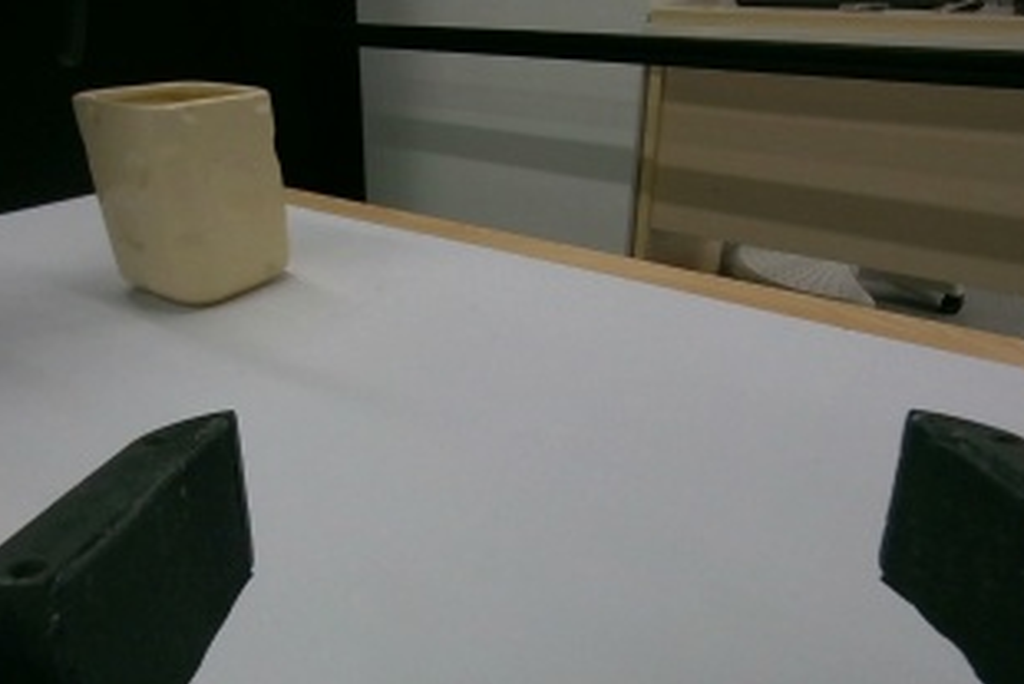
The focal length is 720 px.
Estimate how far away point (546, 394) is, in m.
0.326
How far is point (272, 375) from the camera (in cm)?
34.1
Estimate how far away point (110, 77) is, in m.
0.969
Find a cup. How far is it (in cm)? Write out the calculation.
Location: (183, 190)
Opposite edges: (99, 205), (278, 176)
Apparent size = √((278 - 99)² + (205 - 176)²) = 181 px
Physical size ≈ 9.8 cm
Depth = focal length · physical size / apparent size = 720 · 9.8 / 181 = 39.0 cm
